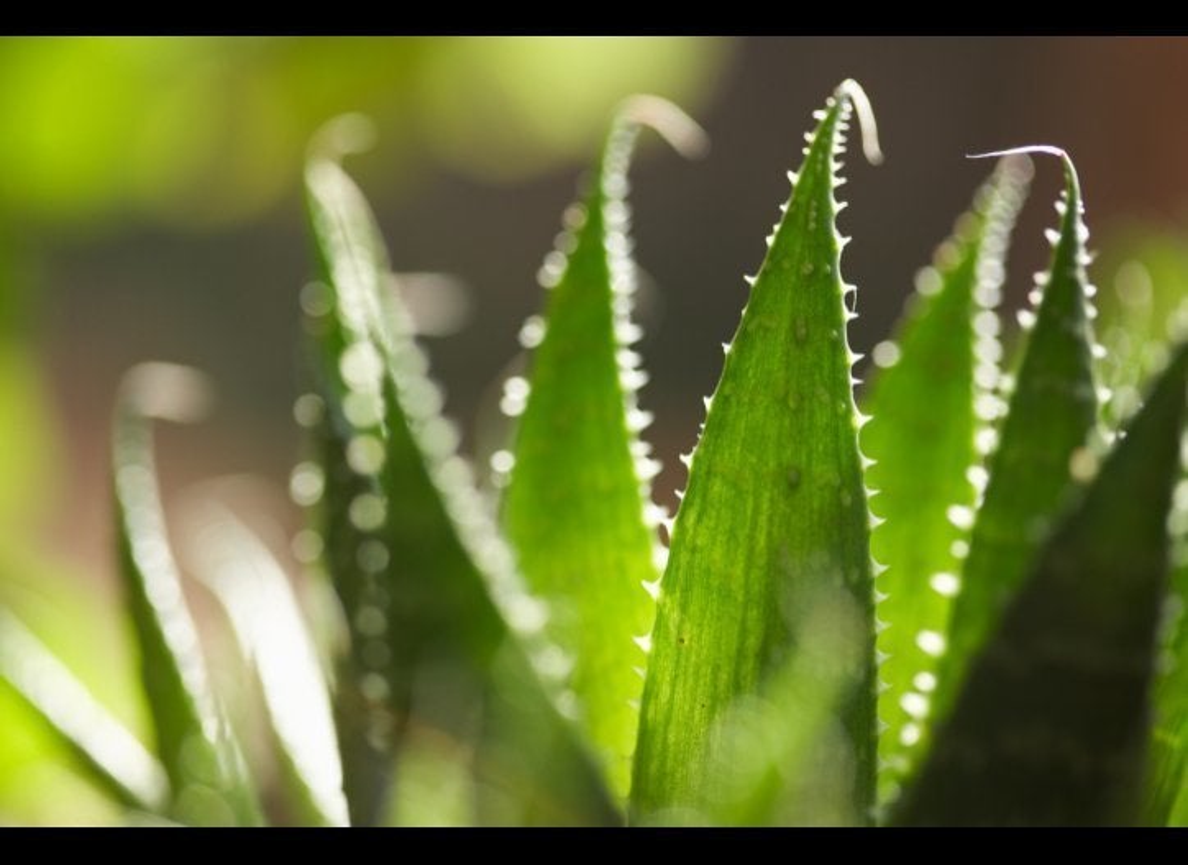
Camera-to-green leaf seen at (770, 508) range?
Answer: Roughly 12.3 cm.
